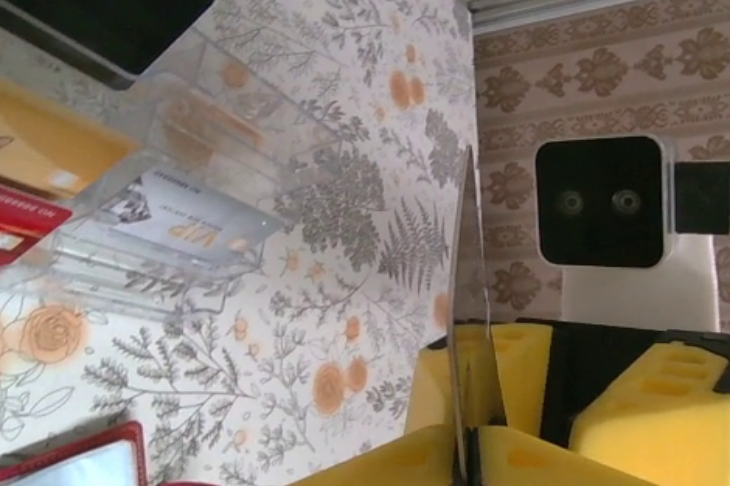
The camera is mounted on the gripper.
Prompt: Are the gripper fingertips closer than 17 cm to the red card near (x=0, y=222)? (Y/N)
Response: N.

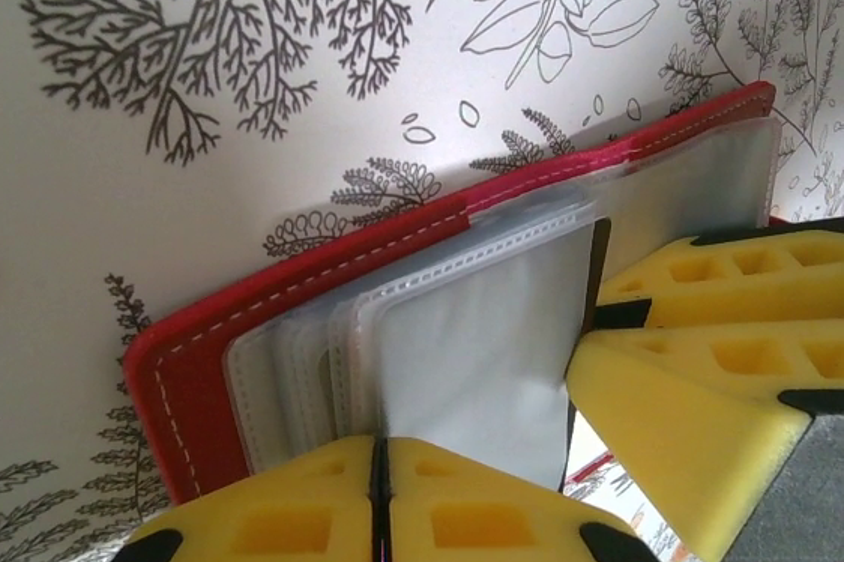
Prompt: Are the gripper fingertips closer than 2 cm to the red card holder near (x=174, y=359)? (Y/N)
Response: N.

